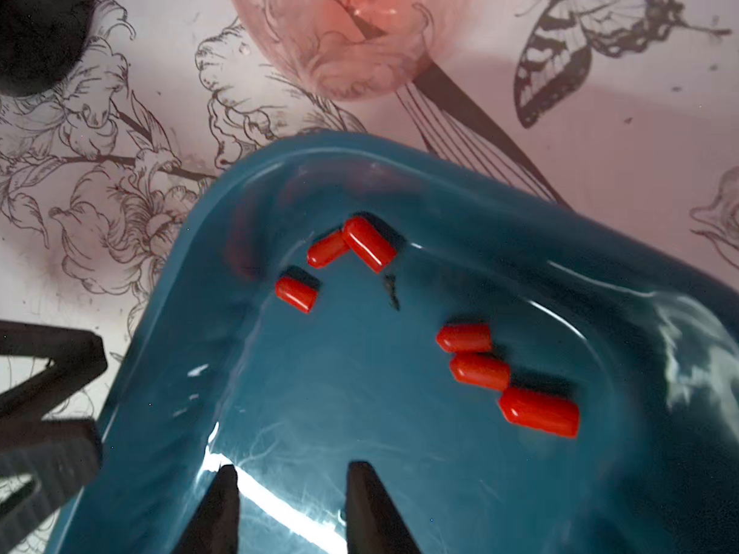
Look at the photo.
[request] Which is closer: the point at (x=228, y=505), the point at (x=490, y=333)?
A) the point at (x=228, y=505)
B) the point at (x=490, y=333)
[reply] A
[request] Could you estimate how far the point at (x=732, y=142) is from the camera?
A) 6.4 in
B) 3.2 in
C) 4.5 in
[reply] A
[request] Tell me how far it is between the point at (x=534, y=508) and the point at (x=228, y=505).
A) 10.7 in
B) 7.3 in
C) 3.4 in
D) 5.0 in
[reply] D
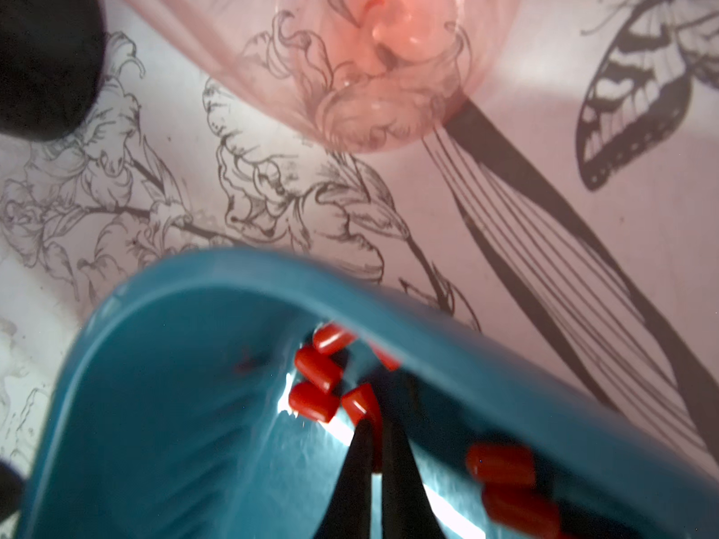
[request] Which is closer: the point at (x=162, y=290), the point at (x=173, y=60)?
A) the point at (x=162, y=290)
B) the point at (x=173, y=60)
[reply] A
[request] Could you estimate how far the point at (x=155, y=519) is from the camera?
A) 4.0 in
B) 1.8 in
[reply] A
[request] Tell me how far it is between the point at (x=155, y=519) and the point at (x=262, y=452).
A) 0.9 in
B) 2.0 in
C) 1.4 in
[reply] C
